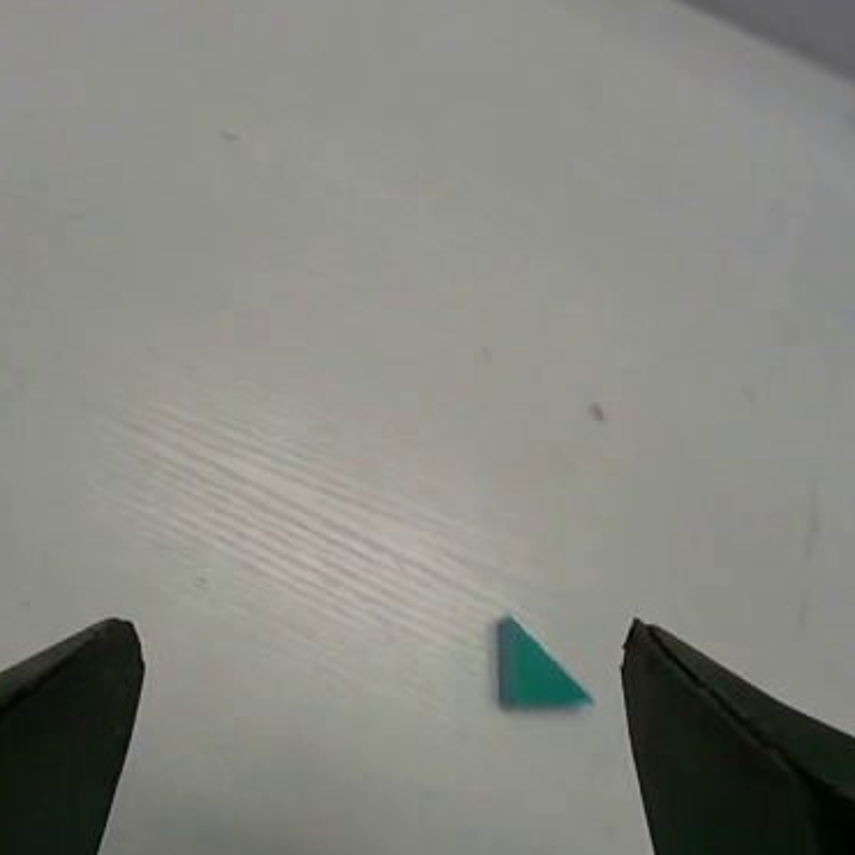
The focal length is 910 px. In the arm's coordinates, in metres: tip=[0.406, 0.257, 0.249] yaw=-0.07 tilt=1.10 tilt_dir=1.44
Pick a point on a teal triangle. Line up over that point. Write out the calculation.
Teal triangle: pixel (534, 682)
Going straight down, the gripper lands at: (341, 699)
Error right in the image ~ 0.076 m
Error up in the image ~ 0.006 m
Image right, in the arm's axes = (cos(yaw), sin(yaw)) = (cos(-0.07), sin(-0.07)) = (0.998, -0.070)
Image up, in the arm's axes = (-sin(yaw), cos(yaw)) = (0.070, 0.998)
Move = error right * image right + error up * image up = 0.076 * (0.998, -0.070) + 0.006 * (0.070, 0.998) = (0.076, 0.001) m
Target = tip + move = (0.406, 0.257) + (0.076, 0.001) = (0.482, 0.258) m
Length of the move = sqrt(0.076**2 + 0.001**2) = 0.076 m
Lined up already (within 0.02 m)? 0.076 >= 0.02, so no
